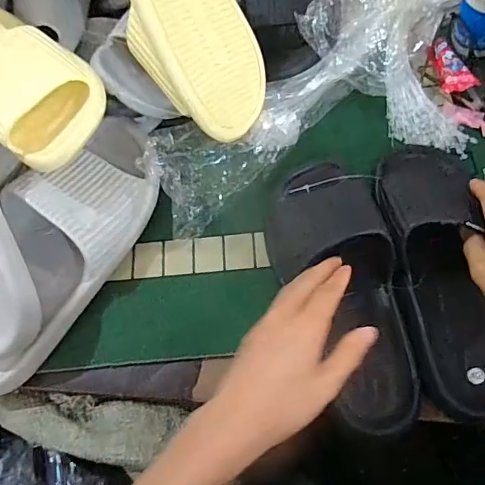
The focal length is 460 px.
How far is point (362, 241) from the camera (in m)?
0.389
